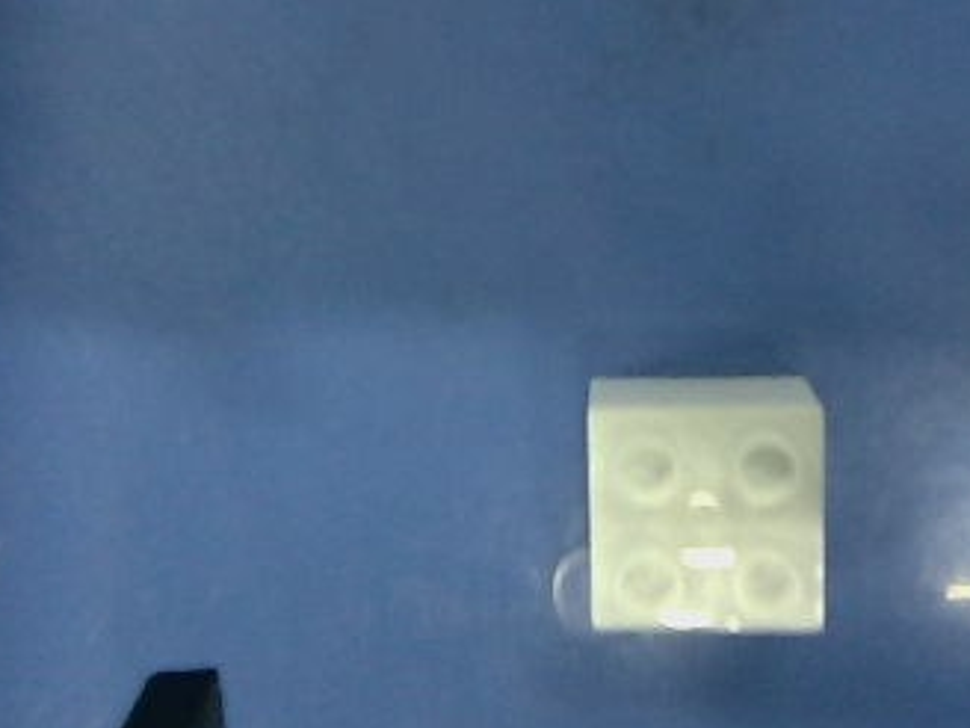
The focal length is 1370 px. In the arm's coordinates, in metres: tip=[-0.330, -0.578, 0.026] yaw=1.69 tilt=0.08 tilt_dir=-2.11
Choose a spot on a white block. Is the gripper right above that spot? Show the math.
White block: at (702, 466)
Where the gripper would land: (648, 616)
Offset right in the image ≈ 0.007 m
Offset up in the image ≈ 0.020 m
Image right, in the arm's axes = (cos(yaw), sin(yaw)) = (cos(1.69), sin(1.69)) = (-0.119, 0.993)
Image up, in the arm's axes = (-sin(yaw), cos(yaw)) = (-0.993, -0.119)
Move = offset right × image right + offset up × image up = 0.007 × (-0.119, 0.993) + 0.020 × (-0.993, -0.119) = (-0.021, 0.005) m
Target = tip + move = (-0.330, -0.578) + (-0.021, 0.005) = (-0.351, -0.573) m
Length of the move = √((-0.021)² + 0.005²) = 0.022 m
Lined up (within 0.02 m)? 0.022 ≥ 0.02, so no
